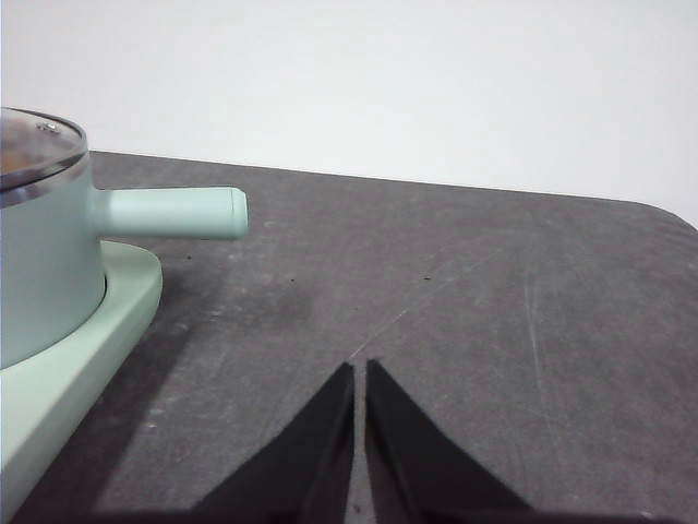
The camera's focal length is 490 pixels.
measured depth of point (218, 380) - 12.8 in.
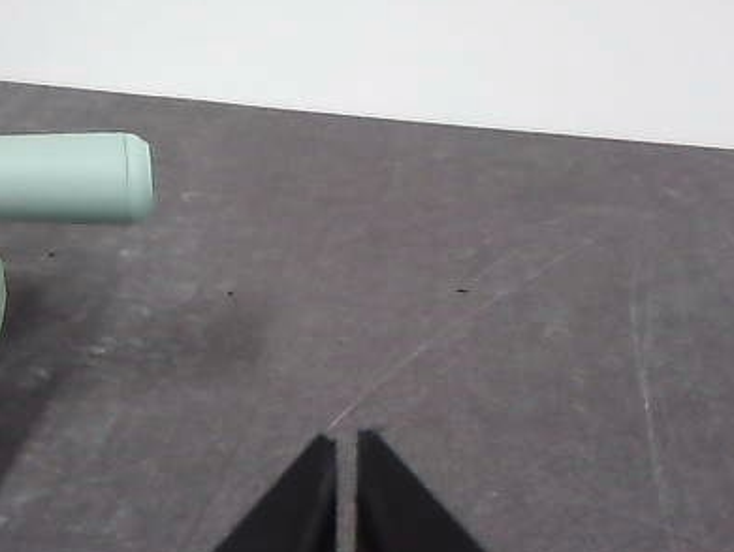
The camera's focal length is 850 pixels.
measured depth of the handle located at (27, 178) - 10.9 in.
